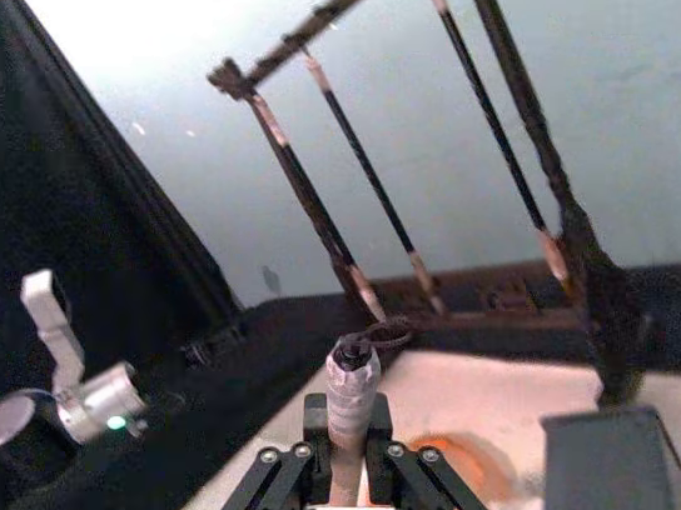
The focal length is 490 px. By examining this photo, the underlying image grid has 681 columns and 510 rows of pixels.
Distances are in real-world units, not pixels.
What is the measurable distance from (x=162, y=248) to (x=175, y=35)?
499 mm

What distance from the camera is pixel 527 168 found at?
0.511 meters

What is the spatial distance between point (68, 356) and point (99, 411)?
0.069 metres

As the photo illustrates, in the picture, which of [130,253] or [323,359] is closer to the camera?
[323,359]

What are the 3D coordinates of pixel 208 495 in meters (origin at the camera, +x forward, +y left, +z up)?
(0.510, 0.138, -0.252)

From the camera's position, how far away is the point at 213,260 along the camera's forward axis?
115.0 centimetres

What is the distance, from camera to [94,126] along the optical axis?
1.055m

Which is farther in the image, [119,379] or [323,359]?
[323,359]

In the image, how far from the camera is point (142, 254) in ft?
3.550

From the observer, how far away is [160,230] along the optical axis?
1.105 metres

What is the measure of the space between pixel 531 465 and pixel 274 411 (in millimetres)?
333

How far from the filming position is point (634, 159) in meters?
0.440

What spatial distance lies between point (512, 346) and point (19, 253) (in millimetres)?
921

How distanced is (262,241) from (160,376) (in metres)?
0.473

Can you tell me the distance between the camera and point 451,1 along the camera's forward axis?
0.464 metres

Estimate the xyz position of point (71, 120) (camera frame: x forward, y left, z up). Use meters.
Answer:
(1.040, 0.582, 0.292)

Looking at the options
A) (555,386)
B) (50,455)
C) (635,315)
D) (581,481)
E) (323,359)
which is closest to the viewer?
(581,481)

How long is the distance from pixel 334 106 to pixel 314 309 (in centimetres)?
50.7

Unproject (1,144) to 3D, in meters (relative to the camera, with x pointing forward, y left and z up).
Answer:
(0.948, 0.674, 0.221)

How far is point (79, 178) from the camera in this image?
3.375ft

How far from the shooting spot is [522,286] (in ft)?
1.264

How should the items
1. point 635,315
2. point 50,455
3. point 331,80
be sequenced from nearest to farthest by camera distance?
point 635,315 → point 50,455 → point 331,80

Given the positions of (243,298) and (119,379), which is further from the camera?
(243,298)
